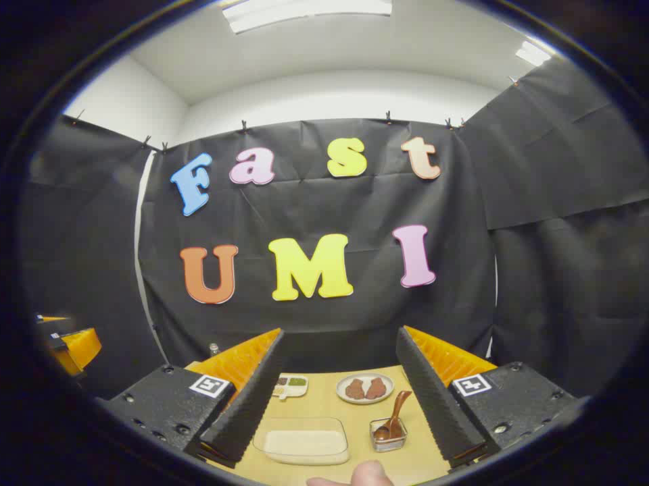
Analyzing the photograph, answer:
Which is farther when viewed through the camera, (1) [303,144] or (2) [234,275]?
(1) [303,144]

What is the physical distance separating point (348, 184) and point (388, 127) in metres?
0.56

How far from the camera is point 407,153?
1084mm

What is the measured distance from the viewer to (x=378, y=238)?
996 millimetres

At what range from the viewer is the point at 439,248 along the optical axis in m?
0.96

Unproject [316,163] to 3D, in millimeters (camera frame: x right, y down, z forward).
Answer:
(-46, -480, 1084)

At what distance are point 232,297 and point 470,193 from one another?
4.589 ft

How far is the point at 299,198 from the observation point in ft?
3.42

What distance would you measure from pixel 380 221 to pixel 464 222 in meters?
0.46

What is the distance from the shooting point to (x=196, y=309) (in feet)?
2.94

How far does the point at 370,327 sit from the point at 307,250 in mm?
494

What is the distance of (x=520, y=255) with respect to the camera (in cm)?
71.8

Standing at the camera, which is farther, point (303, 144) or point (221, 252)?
point (303, 144)

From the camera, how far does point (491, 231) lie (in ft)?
3.04

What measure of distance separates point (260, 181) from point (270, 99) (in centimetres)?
91.4

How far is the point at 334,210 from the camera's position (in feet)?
3.38

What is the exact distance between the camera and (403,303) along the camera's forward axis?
2.987 ft

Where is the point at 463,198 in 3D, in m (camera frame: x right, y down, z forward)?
(0.758, -0.287, 0.997)

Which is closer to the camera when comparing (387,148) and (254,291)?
(254,291)

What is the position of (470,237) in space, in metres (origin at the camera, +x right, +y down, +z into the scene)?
(0.754, -0.034, 0.949)

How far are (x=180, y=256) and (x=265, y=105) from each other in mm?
1290
